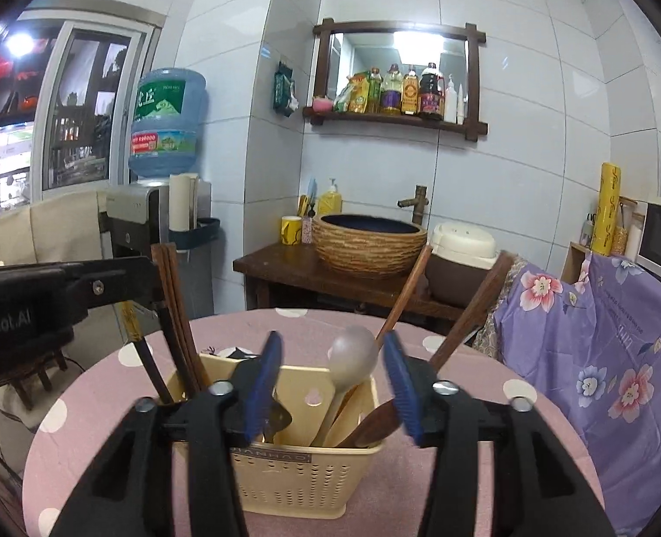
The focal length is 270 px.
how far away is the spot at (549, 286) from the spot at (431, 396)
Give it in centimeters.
I'd say 71.8 cm.
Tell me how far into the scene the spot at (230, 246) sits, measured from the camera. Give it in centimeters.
The spot at (230, 246) sits about 92.0 cm away.
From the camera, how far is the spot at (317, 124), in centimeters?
Looks like 107.0 cm.
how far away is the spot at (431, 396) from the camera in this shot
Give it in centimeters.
That's 7.7 cm.
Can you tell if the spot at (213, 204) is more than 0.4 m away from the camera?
Yep
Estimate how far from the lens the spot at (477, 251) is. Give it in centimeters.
I'd say 57.0 cm.
